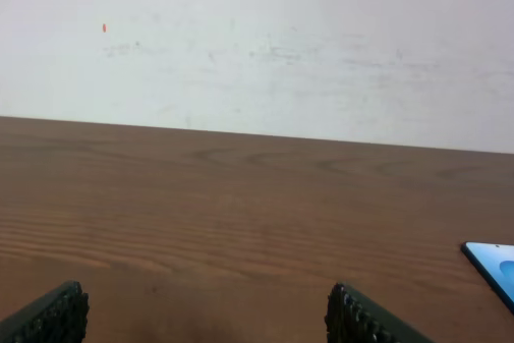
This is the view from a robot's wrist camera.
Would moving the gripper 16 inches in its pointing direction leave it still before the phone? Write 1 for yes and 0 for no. 0
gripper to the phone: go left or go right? Right
